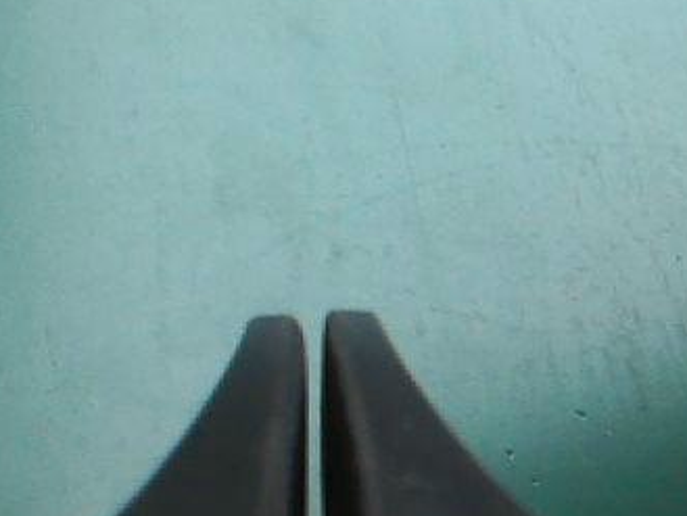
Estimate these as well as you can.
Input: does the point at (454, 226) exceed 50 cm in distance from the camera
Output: Nope
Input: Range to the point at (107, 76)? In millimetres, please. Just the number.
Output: 329
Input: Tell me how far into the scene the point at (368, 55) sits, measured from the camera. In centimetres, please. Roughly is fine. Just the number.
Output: 37
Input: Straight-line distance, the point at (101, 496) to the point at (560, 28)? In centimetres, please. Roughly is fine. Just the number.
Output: 25
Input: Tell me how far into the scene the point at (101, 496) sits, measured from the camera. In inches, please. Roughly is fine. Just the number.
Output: 11
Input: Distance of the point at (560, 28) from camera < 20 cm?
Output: Nope
